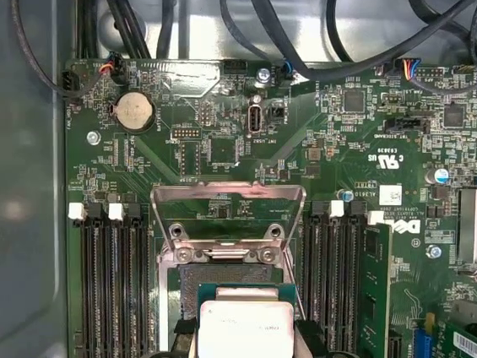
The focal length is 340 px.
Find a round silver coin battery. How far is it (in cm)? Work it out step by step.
Position in the image: (135, 109)
Endpoints: (120, 97), (147, 124)
Span in pixels = √((147 - 120)² + (124 - 97)²) = 38 px
True span ≈ 2.0 cm
Depth = focal length × true span / span in pixels = 340 × 2.0 / 38 = 17.9 cm
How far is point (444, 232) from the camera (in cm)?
19.5
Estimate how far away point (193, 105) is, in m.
0.189
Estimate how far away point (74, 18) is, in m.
0.197
